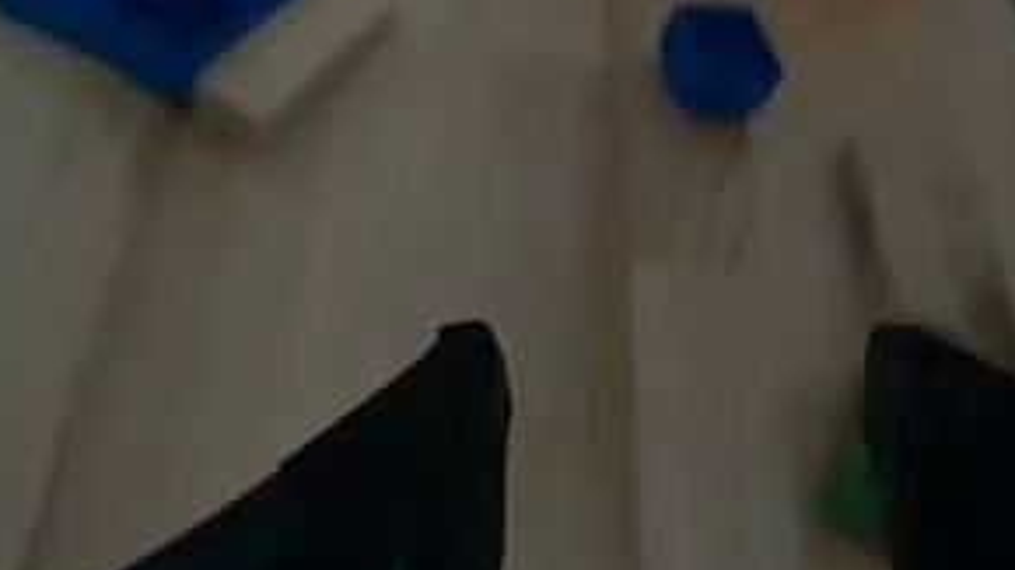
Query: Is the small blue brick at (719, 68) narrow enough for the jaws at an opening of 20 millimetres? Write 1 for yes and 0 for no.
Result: 0
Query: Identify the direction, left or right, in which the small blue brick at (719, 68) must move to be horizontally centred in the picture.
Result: left
